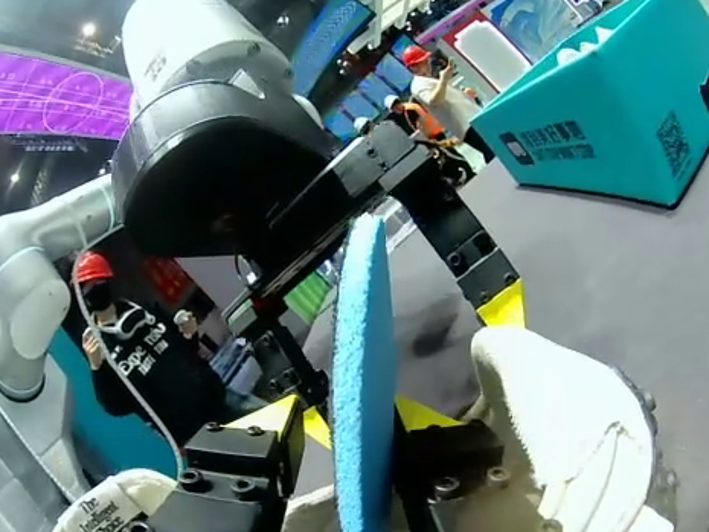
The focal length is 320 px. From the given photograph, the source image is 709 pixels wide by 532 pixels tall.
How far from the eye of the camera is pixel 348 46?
585.7 cm

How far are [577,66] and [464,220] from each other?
0.643 feet

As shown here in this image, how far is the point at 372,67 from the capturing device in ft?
20.616

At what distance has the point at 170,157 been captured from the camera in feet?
0.250

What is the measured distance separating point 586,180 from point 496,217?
0.206 metres

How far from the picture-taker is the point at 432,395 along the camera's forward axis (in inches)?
10.73

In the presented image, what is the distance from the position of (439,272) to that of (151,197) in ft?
1.538

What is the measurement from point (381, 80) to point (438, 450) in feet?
25.094

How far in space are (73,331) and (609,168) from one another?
2996 mm

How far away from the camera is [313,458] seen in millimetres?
325

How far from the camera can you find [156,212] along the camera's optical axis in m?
0.086

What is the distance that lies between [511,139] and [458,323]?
0.883 ft

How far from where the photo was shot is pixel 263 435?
0.079 metres

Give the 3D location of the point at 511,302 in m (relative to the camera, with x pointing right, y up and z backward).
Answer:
(0.055, -0.012, -0.103)

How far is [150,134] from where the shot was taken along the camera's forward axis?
0.251 ft

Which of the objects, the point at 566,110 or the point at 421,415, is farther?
the point at 566,110

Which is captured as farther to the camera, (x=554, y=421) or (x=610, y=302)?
(x=610, y=302)

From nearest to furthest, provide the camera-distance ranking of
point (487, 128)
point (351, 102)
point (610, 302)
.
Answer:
point (610, 302)
point (487, 128)
point (351, 102)

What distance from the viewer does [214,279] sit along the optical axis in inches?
183.92

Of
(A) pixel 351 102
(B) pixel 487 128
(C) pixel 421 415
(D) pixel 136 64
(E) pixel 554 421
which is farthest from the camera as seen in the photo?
(A) pixel 351 102

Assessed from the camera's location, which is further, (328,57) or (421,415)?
(328,57)

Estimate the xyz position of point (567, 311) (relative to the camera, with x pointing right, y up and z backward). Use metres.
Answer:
(0.168, -0.034, -0.213)

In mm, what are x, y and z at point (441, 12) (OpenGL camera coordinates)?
(2144, 6153, -5855)
